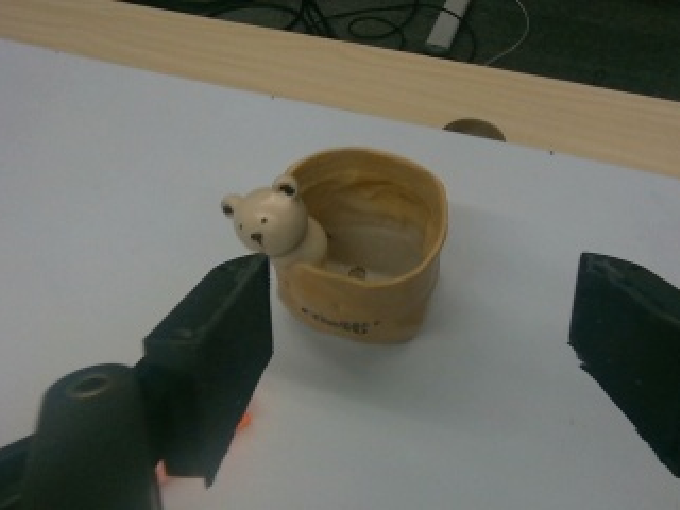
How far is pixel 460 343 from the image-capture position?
0.758ft

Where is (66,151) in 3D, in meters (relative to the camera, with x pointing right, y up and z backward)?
(-0.188, 0.071, -0.334)

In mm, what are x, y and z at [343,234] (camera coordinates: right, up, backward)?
(2, 11, -242)

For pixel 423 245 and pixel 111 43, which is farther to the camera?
pixel 111 43

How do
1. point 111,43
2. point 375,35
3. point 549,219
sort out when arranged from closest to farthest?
point 549,219 < point 111,43 < point 375,35

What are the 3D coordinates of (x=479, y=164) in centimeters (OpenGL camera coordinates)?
(8.7, 5.6, -28.1)

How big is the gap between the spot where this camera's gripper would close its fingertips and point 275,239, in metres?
0.071

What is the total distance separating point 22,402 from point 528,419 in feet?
0.831

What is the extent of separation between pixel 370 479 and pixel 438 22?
1.303 m

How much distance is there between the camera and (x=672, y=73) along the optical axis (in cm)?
107.4

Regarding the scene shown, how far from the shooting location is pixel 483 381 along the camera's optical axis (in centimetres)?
22.1

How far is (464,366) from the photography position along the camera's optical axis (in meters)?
0.225

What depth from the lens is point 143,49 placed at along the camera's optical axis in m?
0.408

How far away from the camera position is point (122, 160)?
0.323 meters

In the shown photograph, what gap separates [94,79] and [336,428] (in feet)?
1.058

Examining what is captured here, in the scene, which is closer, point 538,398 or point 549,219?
point 538,398

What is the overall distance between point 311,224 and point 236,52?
27.3 cm

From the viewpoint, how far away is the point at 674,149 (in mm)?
292

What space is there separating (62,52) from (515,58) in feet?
3.512

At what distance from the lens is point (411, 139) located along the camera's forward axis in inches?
11.75

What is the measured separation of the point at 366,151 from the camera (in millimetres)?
206

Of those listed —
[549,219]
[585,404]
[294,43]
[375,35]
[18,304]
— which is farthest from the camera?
[375,35]

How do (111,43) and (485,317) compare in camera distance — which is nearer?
(485,317)

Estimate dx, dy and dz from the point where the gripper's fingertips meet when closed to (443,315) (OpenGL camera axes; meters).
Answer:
(0.036, -0.024, -0.128)

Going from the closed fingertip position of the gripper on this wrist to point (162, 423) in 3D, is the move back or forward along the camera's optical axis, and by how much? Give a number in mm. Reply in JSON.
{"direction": "back", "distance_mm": 42}

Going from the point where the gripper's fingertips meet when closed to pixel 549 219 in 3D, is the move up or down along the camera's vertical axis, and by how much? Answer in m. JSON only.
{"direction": "up", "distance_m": 0.029}

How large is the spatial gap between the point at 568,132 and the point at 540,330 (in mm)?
160
